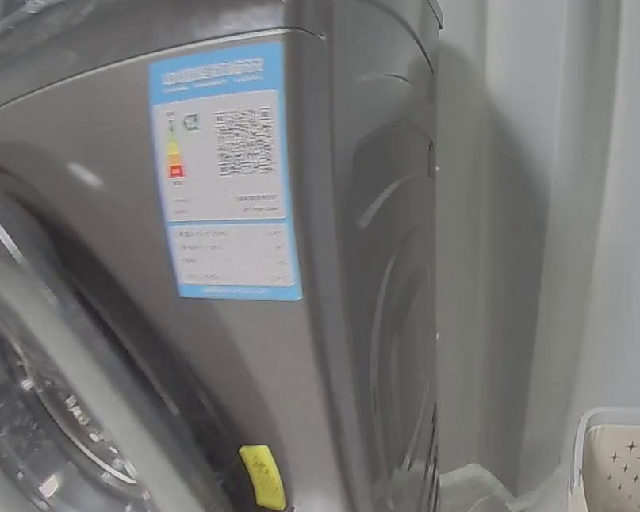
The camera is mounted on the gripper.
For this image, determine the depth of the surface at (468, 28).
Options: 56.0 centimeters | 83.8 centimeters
56.0 centimeters
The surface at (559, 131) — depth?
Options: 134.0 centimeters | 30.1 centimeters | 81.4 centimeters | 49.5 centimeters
49.5 centimeters
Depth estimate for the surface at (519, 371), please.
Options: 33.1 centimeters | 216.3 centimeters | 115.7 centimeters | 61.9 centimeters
61.9 centimeters
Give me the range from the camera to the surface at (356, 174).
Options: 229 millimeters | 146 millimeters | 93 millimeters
229 millimeters
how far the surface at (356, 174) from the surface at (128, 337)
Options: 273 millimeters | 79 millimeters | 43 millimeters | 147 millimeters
147 millimeters
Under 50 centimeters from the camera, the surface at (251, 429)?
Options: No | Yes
Yes
